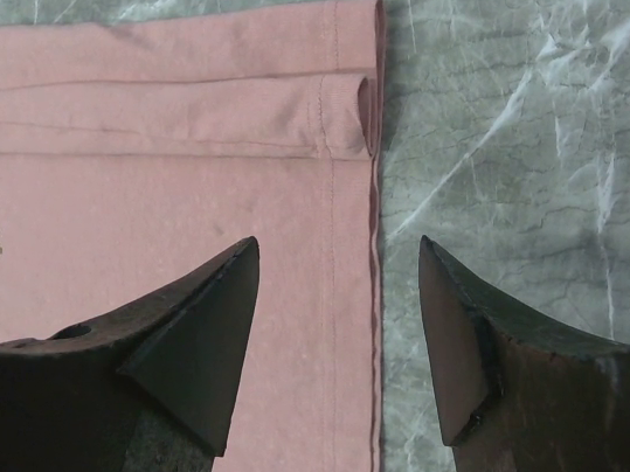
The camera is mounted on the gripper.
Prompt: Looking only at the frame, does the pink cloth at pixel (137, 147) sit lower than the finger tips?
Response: No

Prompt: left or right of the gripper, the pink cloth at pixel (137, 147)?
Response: Left

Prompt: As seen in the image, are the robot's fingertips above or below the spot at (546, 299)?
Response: Above

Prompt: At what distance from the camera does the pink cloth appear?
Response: About 24.9 centimeters

